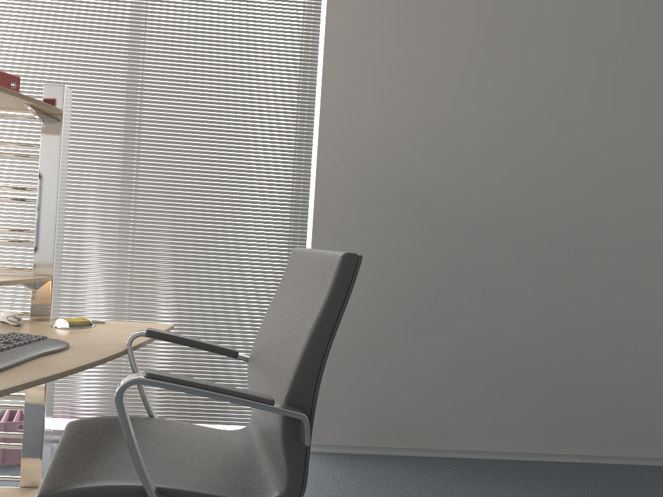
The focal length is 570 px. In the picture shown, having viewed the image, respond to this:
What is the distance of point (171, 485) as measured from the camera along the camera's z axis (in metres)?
1.21

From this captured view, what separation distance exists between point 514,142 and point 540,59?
1.51ft

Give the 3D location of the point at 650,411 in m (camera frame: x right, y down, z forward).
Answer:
(1.71, 0.88, 3.08)

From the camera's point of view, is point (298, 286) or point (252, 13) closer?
point (298, 286)

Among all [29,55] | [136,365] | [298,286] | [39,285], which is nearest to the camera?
[298,286]

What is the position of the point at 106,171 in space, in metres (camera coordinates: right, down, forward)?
(-1.15, -0.39, 2.94)

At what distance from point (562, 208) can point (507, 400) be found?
105 cm

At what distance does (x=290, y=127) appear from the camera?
9.85ft

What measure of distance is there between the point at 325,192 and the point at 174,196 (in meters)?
0.78

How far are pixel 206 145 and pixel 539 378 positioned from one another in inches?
84.1

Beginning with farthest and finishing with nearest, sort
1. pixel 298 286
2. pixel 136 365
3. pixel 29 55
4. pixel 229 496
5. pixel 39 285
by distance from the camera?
pixel 29 55
pixel 39 285
pixel 136 365
pixel 298 286
pixel 229 496

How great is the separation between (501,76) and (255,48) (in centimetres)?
129

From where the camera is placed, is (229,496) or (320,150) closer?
(229,496)

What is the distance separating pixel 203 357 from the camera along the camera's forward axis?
298 cm

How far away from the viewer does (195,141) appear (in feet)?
9.74

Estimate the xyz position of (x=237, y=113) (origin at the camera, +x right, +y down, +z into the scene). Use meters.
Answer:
(-0.49, -0.70, 2.98)

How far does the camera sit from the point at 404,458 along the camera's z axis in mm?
2921

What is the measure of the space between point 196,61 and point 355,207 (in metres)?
1.12

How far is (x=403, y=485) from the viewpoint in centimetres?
259

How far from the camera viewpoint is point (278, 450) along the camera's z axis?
1327 mm

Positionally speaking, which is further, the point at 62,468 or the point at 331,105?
the point at 331,105

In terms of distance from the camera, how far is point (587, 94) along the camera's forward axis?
3.04m

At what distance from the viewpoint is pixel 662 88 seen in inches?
121
